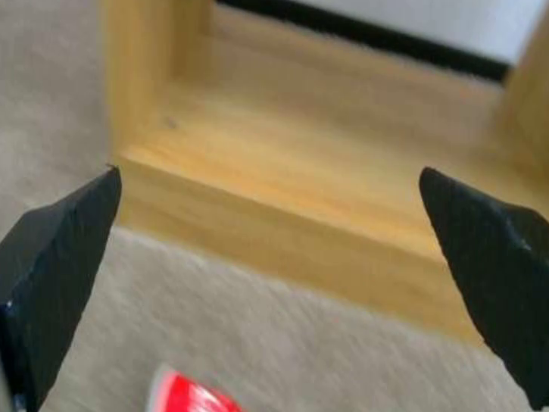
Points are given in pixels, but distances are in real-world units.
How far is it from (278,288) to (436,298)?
0.20 metres

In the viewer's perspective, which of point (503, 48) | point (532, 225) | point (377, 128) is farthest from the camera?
point (503, 48)

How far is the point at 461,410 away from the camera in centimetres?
49.2

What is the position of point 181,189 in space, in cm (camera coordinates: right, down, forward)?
(-11.9, -1.6, 46.4)

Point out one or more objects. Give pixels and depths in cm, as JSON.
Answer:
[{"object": "carton", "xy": [199, 403], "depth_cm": 36.1}]

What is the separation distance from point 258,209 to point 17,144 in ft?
1.34

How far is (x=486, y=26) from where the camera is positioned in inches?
36.52

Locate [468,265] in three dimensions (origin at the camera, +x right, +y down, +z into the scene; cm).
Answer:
(5.3, 1.2, 10.7)

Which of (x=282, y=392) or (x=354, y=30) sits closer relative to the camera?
(x=282, y=392)

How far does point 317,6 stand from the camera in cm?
95.4

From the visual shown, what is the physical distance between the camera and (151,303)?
46.6 cm

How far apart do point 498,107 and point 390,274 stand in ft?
1.25

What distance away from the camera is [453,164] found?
0.58 metres

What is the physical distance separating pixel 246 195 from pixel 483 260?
373 millimetres

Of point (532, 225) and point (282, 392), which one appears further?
point (282, 392)

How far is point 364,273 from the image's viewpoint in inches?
19.38

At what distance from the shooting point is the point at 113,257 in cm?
48.7

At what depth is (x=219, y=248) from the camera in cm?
50.8
